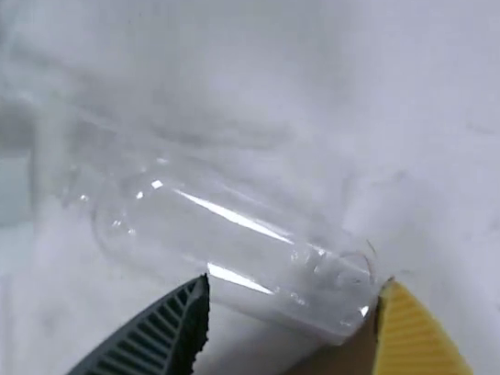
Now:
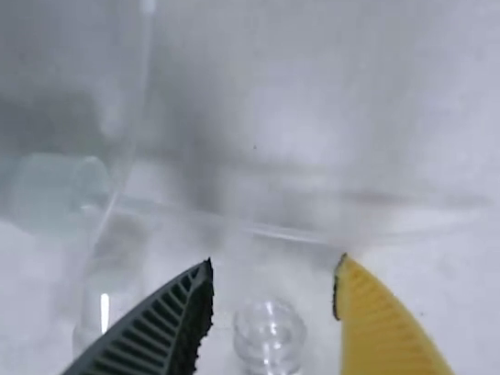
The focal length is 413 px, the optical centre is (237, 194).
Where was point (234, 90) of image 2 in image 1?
out of view
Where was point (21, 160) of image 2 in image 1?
out of view
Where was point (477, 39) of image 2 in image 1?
out of view
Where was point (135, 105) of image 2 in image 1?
out of view
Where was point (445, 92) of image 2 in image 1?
out of view
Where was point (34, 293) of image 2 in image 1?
out of view
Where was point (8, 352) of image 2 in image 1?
out of view
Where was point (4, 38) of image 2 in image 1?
out of view
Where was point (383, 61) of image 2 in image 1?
out of view
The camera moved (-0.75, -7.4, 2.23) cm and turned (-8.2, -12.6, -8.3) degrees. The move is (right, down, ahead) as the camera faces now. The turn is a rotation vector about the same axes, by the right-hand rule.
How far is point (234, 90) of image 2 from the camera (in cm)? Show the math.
Match in image 1: out of view, so can't triangulate
Estimated depth ≈ 10.2 cm
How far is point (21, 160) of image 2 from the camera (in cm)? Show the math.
Match in image 1: out of view, so can't triangulate
Estimated depth ≈ 11.2 cm
